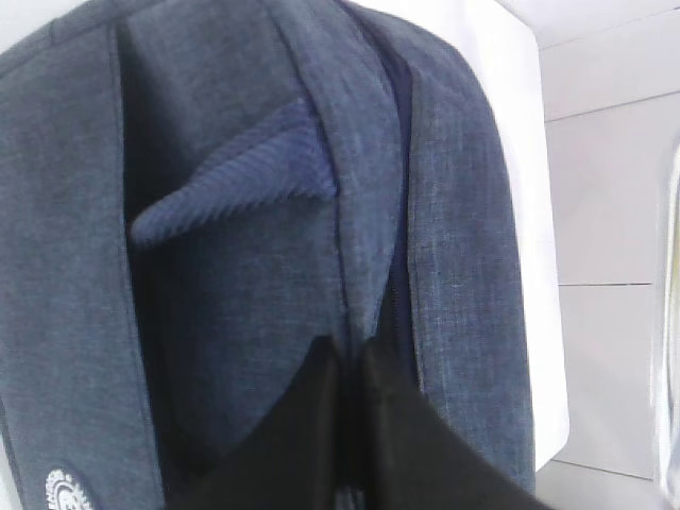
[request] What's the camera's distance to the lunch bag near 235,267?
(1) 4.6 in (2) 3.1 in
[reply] 1
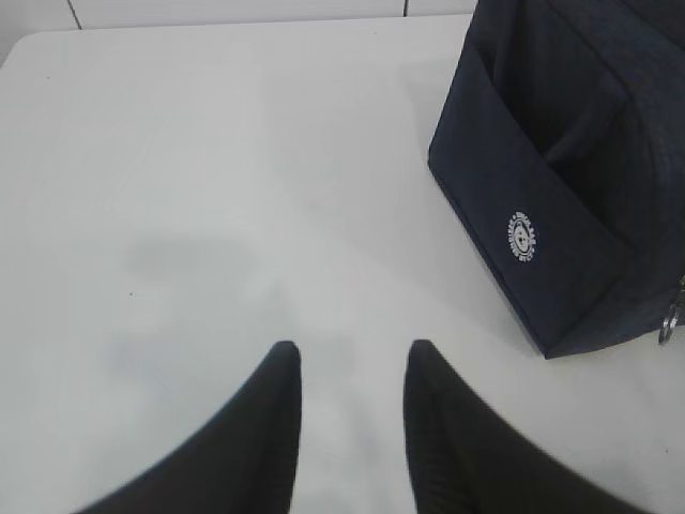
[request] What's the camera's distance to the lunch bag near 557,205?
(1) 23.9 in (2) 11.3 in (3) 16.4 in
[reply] 2
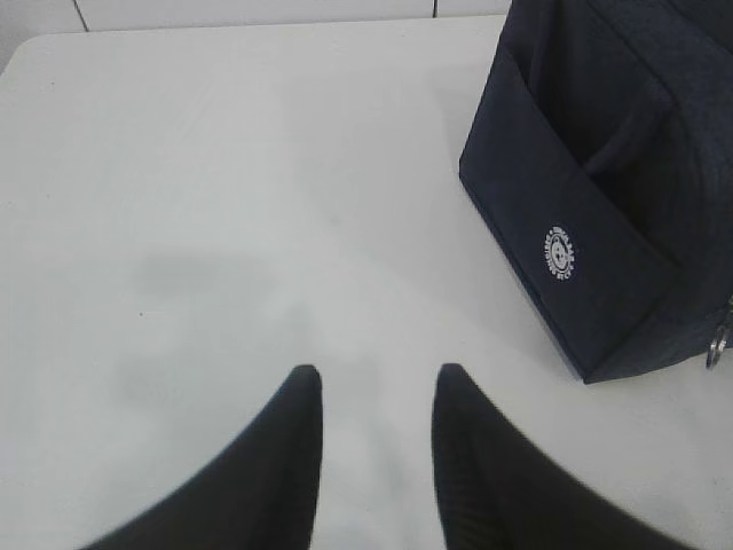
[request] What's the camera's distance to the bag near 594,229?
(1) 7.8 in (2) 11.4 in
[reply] 2
